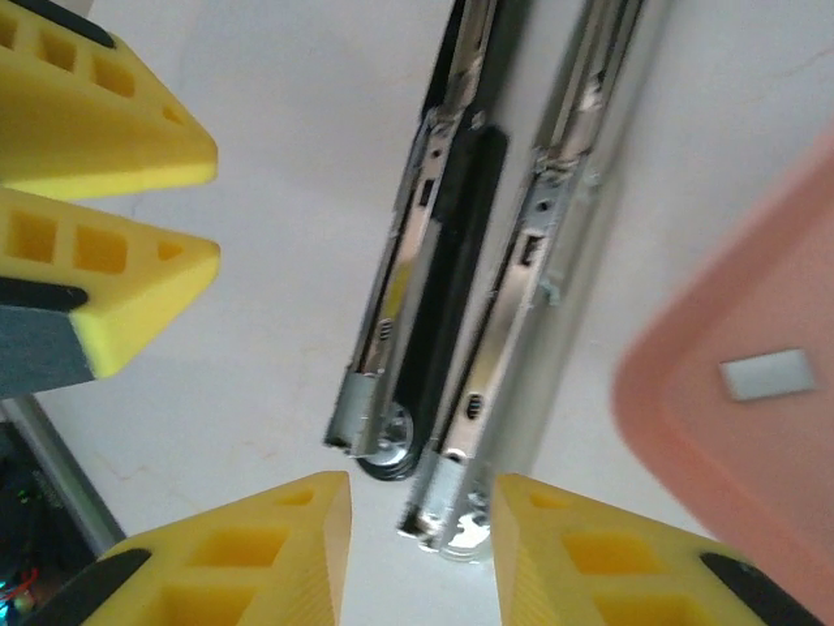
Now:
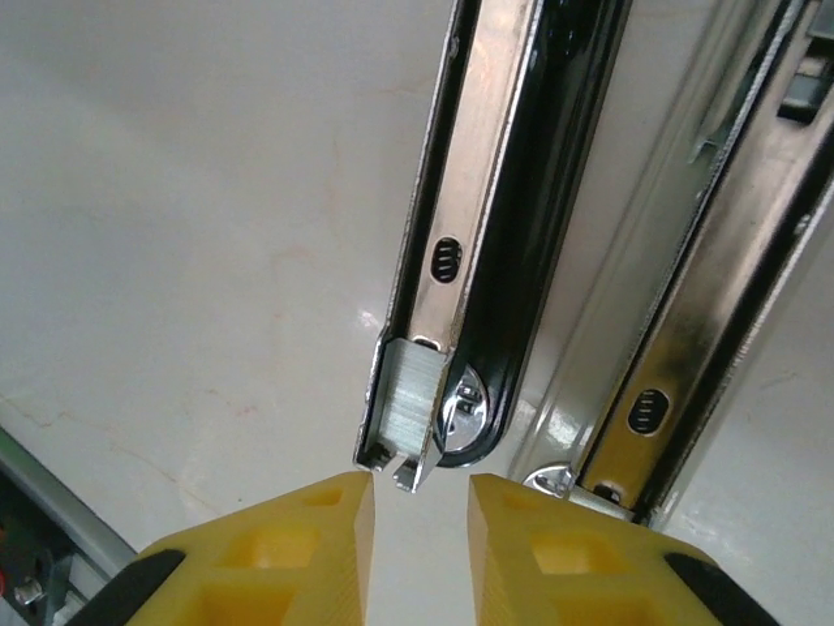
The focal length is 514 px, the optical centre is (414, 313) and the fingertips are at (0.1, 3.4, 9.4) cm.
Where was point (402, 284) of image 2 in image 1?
[363, 341]
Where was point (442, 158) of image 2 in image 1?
[390, 272]
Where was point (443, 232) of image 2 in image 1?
[386, 314]
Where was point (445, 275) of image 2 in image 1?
[384, 338]
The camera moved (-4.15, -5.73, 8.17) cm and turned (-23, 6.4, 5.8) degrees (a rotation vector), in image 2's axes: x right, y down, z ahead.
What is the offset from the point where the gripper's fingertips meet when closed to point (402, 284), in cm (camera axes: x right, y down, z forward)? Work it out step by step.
Match in image 1: (363, 341)
Lens distortion: small
With the camera's turn undone = (363, 341) rotated by (23, -6.4, -5.8) degrees = (291, 135)
Shift in y = 135 - 284 = -149 px
Pixels from centre = 135 - 313 = -178 px
Depth = (focal length · move down - pixels from centre · move ahead) / shift = (514 · (-5.73) - (-178) · 8.17) / (-149) = (-2945.22 - (-1454.26)) / (-149) = -1490.96 / (-149) = 10.0 cm
Right of the camera = (x - centre x) · depth / focal length = (402 - 414) · 10.0 / 514 = -0.2 cm
Down from the camera = (y - centre y) · depth / focal length = (284 - 313) · 10.0 / 514 = -0.6 cm
Offset = (right, down, depth) - fingertips = (-0.2, -0.6, 10.0) - (0.1, 3.4, 9.4) = (-0.3, -4.0, 0.6) cm
Between the fingers? no
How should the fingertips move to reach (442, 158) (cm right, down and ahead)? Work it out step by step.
Match in image 1: (390, 272)
Lens distortion: small
With the camera's turn undone = (390, 272) rotated by (23, -6.4, -5.8) degrees = (308, 49)
Shift in x = 308 - 442 = -134 px
Pixels from centre = 308 - 414 = -106 px
Depth = (focal length · move right - pixels from centre · move ahead) / shift = (514 · (-4.15) - (-106) · 8.17) / (-134) = (-2133.1 - (-866.02)) / (-134) = -1267.08 / (-134) = 9.5 cm
Right of the camera = (x - centre x) · depth / focal length = (442 - 414) · 9.5 / 514 = 0.5 cm
Down from the camera = (y - centre y) · depth / focal length = (158 - 313) · 9.5 / 514 = -2.9 cm
Offset = (right, down, depth) - fingertips = (0.5, -2.9, 9.5) - (0.1, 3.4, 9.4) = (0.4, -6.3, 0.1) cm
Between the fingers? no
